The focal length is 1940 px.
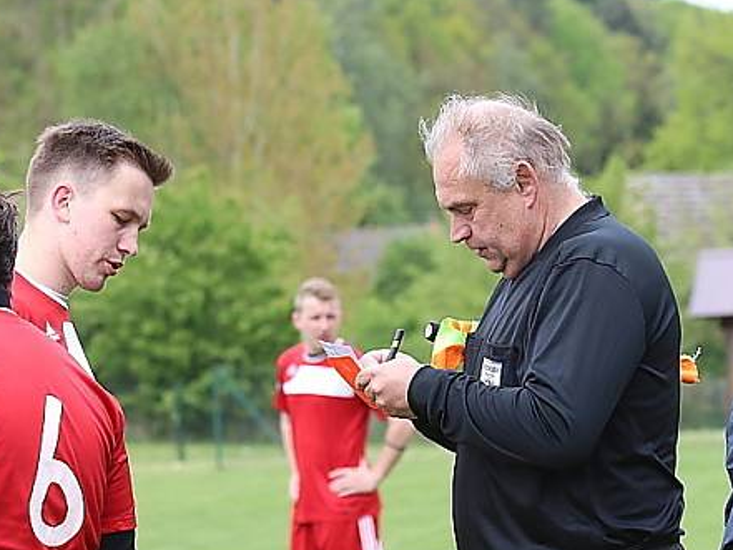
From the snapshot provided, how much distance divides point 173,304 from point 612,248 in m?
41.4

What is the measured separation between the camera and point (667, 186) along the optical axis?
2519 inches

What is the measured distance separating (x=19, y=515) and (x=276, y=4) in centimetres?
5832

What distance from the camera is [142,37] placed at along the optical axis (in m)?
64.9

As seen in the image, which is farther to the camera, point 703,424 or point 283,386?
point 703,424

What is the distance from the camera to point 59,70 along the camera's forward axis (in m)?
72.7

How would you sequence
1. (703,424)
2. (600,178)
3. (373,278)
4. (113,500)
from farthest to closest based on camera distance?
(373,278) → (600,178) → (703,424) → (113,500)

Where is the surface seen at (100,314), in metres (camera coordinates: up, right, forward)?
(-0.95, -6.32, 46.38)

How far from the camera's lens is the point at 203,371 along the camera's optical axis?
4621cm

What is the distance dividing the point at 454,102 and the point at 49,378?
1469 mm

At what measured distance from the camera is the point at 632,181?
6165 cm

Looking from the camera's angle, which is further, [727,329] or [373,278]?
[373,278]

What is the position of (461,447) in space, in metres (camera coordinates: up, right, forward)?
(-0.45, 0.25, 5.01)

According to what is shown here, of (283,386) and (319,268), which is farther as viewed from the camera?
(319,268)

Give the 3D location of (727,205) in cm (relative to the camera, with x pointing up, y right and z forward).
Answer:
(216, 1113, 5967)

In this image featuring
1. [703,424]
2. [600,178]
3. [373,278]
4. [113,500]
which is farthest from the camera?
[373,278]

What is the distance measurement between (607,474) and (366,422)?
19.4ft

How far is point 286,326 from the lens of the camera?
1822 inches

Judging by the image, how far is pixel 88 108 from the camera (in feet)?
228

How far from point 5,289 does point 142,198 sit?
26.7 inches

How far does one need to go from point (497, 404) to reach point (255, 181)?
56.4 meters

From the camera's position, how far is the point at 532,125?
5.07m

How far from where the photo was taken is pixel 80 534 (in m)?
4.44
